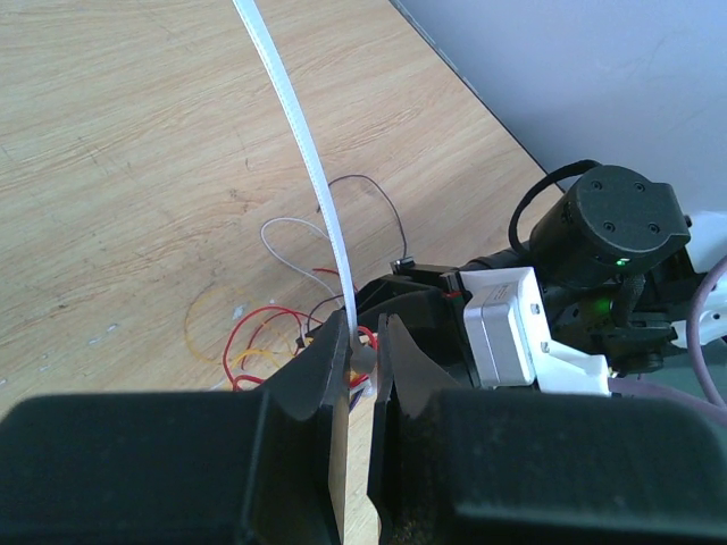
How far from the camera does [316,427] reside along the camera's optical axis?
0.202ft

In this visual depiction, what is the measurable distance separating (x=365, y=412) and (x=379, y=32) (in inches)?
22.28

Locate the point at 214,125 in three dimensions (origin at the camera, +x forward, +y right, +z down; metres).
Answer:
(0.493, -0.167, -0.165)

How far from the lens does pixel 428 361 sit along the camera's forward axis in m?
0.10

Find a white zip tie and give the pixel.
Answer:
[336,233]

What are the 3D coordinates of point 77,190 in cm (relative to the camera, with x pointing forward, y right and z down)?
(40.5, -26.3, -7.7)

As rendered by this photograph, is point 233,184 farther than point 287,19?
No

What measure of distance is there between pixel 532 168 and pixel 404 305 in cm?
53.1

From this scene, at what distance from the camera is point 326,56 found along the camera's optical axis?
2.005 ft

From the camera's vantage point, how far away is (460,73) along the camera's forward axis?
78.5cm

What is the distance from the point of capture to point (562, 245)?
0.25m

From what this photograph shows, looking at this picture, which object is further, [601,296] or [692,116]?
[692,116]

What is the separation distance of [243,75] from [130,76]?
12.7cm

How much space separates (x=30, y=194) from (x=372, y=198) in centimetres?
34.4

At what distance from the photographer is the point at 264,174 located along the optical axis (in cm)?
49.5

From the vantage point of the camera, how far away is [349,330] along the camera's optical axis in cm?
13.3

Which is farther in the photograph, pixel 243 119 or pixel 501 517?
pixel 243 119

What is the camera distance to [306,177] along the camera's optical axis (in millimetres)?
518
